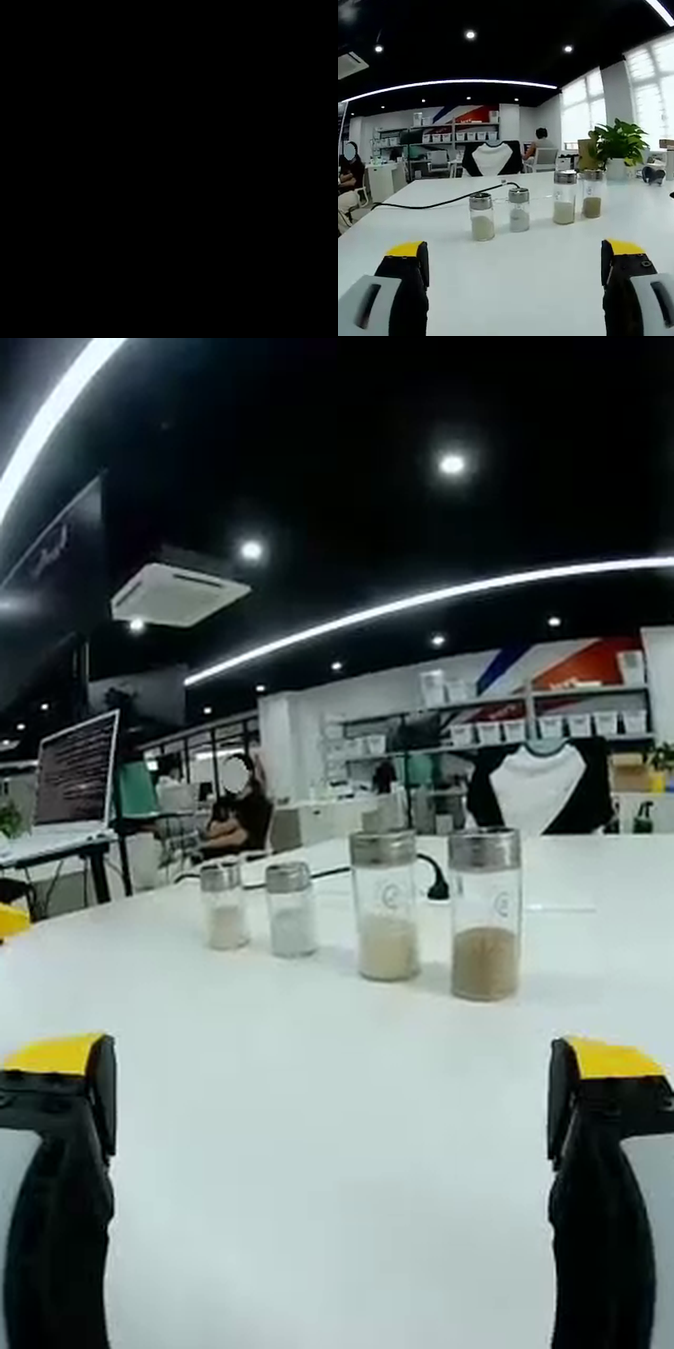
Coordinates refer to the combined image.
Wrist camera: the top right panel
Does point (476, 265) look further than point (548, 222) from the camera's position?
No

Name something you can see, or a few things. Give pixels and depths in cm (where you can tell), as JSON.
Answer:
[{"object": "black cable", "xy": [438, 205]}, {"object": "potted plant", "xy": [619, 148], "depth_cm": 78.2}, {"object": "white table", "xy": [527, 290], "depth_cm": 17.0}]

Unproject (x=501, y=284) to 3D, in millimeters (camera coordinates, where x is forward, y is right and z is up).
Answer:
(185, -8, -156)

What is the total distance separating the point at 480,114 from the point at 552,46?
323.5cm

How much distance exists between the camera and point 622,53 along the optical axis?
183.9 centimetres

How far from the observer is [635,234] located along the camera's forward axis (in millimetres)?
255

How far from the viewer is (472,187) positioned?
80.8 cm

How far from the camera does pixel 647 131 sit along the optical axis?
1.78m

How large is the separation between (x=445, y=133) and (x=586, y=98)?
410.5cm

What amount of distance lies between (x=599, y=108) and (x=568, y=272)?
3424 mm

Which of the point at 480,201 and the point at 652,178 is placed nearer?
the point at 480,201

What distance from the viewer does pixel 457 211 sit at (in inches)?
18.46

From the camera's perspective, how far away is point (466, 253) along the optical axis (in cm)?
25.8

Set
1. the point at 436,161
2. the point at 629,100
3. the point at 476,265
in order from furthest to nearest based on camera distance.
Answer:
1. the point at 436,161
2. the point at 629,100
3. the point at 476,265

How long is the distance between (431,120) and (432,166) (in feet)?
5.34

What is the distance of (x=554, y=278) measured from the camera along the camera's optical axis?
0.613 feet

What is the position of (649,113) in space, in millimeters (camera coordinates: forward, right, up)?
(1674, 2114, 834)

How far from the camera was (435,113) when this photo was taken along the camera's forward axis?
4.94 metres
